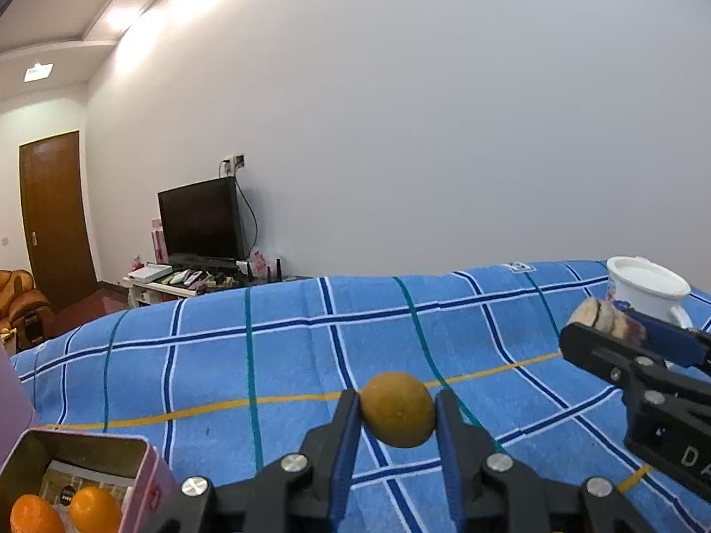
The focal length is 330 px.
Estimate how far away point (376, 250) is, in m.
1.385
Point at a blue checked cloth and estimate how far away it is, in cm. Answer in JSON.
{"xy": [299, 336], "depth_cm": 28.3}
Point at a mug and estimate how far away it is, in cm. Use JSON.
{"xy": [646, 284], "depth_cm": 24.4}
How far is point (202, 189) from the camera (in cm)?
145.4
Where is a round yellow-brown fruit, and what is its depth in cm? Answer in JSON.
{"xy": [397, 418], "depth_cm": 10.7}
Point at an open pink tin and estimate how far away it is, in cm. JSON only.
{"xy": [152, 480], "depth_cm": 12.7}
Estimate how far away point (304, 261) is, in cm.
154.1
